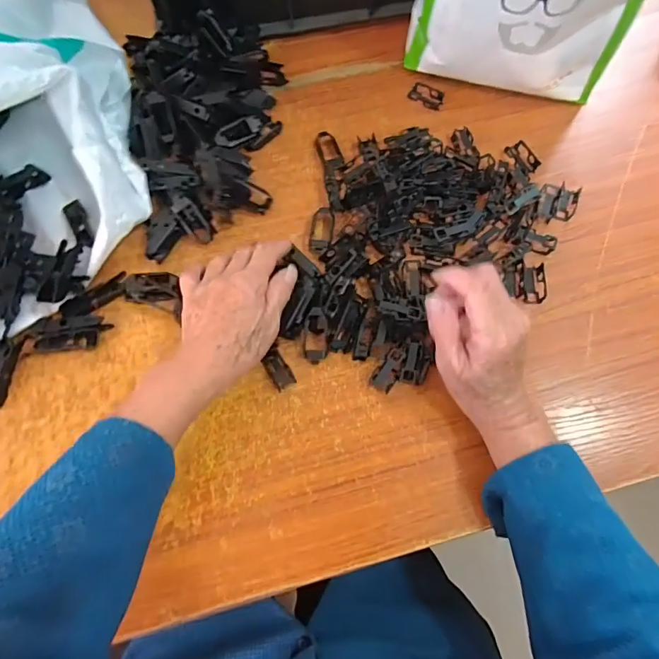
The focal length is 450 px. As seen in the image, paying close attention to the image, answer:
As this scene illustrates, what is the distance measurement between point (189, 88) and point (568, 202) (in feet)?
1.378

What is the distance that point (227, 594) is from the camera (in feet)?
1.148

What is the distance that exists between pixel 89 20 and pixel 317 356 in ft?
1.506

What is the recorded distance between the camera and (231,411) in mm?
399

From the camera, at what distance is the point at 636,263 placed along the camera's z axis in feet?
1.461

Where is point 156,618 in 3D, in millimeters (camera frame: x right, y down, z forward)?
(-135, 226, 350)

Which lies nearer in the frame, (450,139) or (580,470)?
(580,470)

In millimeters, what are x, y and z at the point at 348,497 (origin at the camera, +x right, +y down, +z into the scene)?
(16, 141, 375)

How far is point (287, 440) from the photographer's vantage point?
15.38 inches

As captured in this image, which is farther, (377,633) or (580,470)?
(377,633)

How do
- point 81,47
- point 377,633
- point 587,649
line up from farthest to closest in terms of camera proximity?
point 81,47 > point 377,633 > point 587,649

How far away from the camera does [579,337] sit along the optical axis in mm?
423

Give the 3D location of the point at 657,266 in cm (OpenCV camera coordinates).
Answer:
(32.5, -6.2, 44.4)

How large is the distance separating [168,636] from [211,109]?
20.30 inches

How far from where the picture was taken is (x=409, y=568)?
0.446 meters

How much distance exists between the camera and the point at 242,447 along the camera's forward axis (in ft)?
1.279

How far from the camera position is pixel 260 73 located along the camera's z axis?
50.3 centimetres

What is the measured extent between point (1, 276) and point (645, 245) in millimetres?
626

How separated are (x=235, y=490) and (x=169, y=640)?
0.511 feet

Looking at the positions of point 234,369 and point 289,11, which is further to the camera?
point 289,11

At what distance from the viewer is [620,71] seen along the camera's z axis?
54.2 centimetres

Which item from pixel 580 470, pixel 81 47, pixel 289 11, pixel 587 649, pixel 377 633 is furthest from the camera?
pixel 289 11

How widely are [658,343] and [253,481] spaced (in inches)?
15.40
